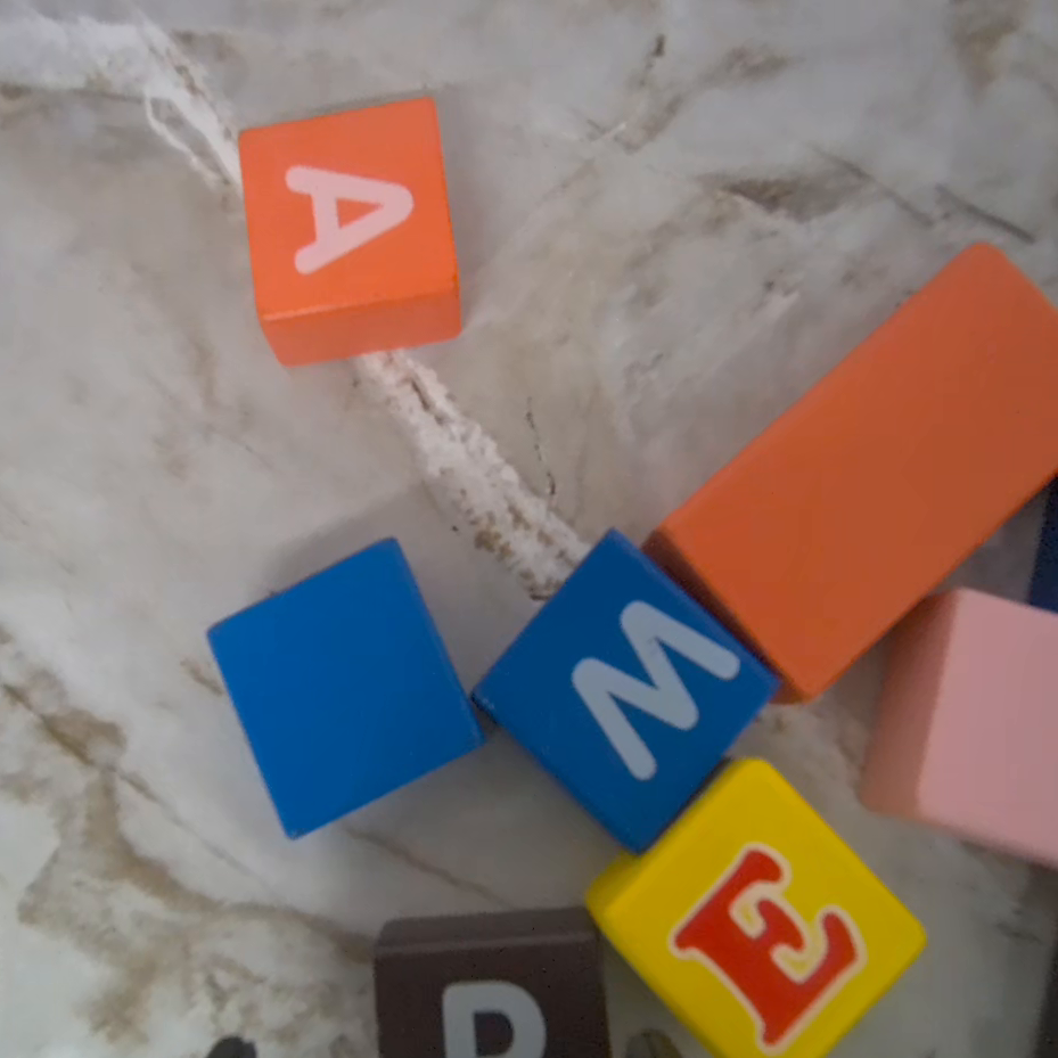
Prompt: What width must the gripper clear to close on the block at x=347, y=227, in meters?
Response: 0.029 m

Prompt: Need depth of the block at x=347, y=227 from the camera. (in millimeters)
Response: 111 mm

